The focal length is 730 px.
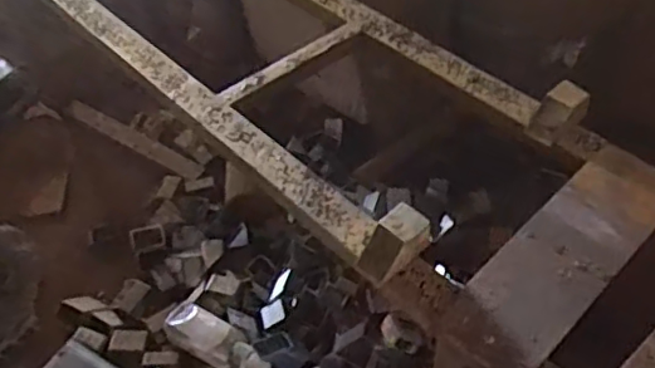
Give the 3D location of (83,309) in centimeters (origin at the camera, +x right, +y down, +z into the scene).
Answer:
(-40.3, 20.8, 123.0)

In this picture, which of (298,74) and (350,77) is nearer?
(298,74)

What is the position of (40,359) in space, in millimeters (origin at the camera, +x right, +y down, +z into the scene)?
(-448, 275, 1168)

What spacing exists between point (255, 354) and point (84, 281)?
1.367 feet

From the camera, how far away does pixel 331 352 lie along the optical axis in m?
1.127

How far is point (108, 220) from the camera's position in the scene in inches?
52.33

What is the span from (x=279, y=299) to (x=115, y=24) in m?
0.493

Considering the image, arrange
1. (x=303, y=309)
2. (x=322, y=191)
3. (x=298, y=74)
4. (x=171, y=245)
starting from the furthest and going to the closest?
(x=171, y=245), (x=303, y=309), (x=298, y=74), (x=322, y=191)

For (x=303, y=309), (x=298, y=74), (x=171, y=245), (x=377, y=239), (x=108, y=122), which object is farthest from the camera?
(x=108, y=122)

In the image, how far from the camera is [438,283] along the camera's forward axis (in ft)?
2.478

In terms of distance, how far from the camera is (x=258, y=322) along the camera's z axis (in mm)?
1148

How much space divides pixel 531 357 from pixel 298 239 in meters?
0.581

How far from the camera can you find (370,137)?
56.07 inches

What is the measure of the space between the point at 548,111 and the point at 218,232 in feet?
2.111

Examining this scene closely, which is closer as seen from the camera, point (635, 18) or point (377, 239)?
point (377, 239)

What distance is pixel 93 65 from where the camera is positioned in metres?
1.580

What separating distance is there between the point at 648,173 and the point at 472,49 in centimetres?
70.5

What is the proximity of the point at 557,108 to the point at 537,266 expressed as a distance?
8.87 inches

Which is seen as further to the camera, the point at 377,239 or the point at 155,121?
the point at 155,121

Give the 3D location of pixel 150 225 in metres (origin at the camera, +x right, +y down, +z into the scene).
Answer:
(-0.312, 0.073, 1.301)

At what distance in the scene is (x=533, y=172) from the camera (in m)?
1.368

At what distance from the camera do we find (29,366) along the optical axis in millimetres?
1169

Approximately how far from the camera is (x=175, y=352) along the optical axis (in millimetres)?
1148
